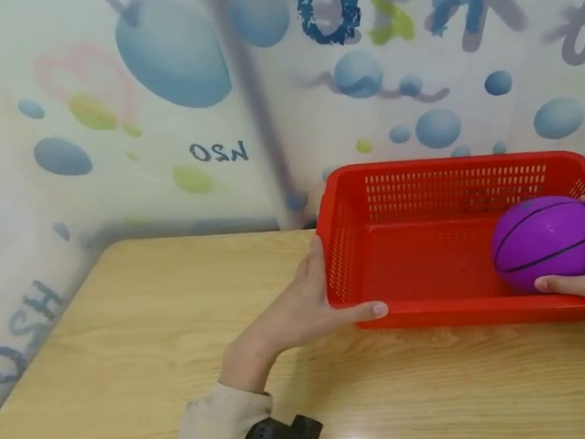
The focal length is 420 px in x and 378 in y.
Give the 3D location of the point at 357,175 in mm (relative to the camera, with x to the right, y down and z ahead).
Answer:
(90, -67, 577)

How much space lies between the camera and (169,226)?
0.707 metres

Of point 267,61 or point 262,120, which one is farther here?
point 262,120

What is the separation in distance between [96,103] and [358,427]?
0.515m

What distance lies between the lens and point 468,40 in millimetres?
449

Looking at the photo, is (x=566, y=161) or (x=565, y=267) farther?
(x=566, y=161)

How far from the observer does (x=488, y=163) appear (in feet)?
1.775

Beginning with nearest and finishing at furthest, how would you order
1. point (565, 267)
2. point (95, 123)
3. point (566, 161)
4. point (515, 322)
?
point (565, 267) → point (515, 322) → point (566, 161) → point (95, 123)

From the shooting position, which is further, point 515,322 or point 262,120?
point 262,120

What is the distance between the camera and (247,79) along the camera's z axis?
0.495 meters

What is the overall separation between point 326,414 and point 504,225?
293mm

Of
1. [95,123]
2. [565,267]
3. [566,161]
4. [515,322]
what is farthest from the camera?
[95,123]

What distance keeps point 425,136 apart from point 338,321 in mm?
307

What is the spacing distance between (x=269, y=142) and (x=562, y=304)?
0.419 metres

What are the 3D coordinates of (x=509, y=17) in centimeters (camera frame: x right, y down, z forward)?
(23.2, -24.4, 42.1)

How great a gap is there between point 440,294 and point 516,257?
0.410 ft

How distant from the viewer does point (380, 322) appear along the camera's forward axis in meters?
0.494

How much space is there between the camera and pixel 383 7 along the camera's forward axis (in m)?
0.445

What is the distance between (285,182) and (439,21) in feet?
0.988

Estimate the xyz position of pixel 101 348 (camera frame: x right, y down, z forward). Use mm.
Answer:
(-227, 176, 568)

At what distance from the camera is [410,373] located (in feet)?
1.469

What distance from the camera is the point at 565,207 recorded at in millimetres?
385

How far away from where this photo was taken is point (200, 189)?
652 millimetres
